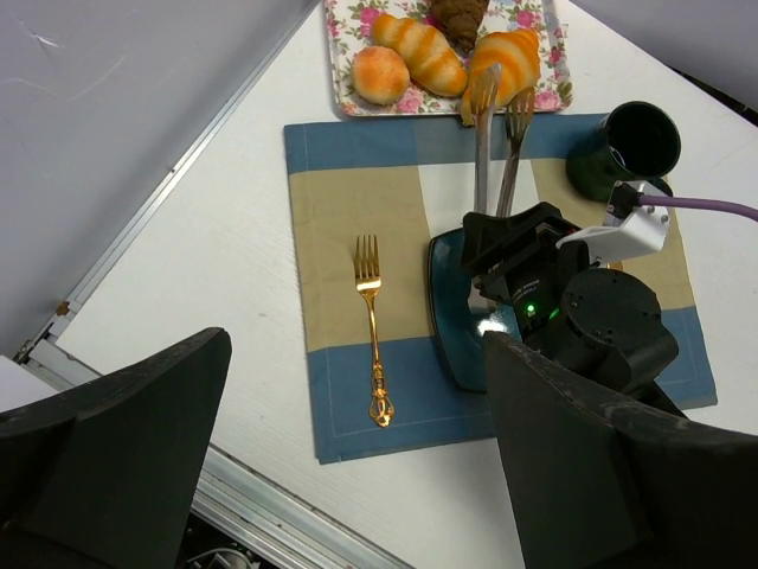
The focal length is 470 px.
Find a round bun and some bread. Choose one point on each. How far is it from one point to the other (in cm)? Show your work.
Round bun: pixel (380, 71), depth ≈ 51.3 cm
Bread: pixel (435, 68), depth ≈ 53.1 cm
Gap in the image plane ≈ 6.4 cm
Depth gap = 53.1 − 51.3 = 1.8 cm
Distance = √(gap in the image plane² + depth gap²) = √(6.4² + 1.8²) = 6.6 cm
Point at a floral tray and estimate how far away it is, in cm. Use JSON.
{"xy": [351, 18], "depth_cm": 56.1}
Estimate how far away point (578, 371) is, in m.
0.307
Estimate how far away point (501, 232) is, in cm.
41.3
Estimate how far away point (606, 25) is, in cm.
62.7
